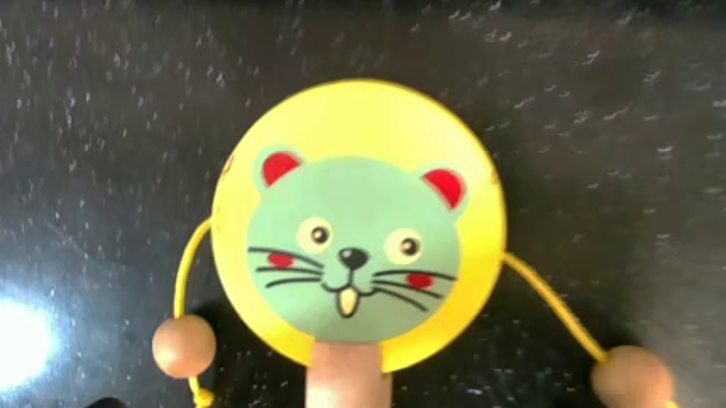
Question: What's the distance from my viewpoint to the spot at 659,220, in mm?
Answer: 96 millimeters

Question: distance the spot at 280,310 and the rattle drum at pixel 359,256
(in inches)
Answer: 0.6 inches

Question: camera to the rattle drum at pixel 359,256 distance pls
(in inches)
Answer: 3.5 inches

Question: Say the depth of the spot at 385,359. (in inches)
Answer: 3.5 inches

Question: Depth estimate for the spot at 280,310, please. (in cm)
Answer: 9.1 centimeters

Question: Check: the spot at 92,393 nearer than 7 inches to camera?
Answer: yep

